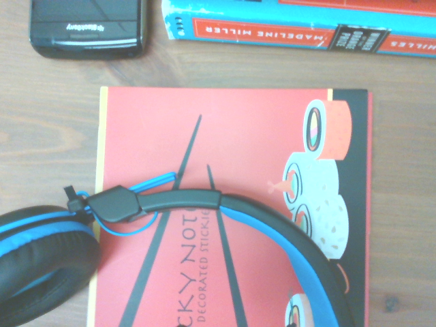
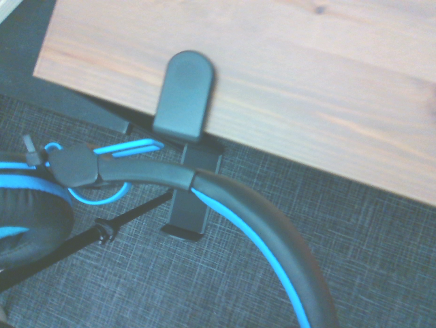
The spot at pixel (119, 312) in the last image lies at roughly 106.7 centimeters from the camera.
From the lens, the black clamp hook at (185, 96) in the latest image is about 30.6 centimeters away.
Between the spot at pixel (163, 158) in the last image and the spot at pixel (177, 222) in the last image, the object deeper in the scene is the spot at pixel (163, 158) in the last image.
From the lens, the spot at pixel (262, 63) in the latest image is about 30.9 centimeters away.
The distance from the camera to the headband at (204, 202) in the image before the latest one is 17.3 centimeters.
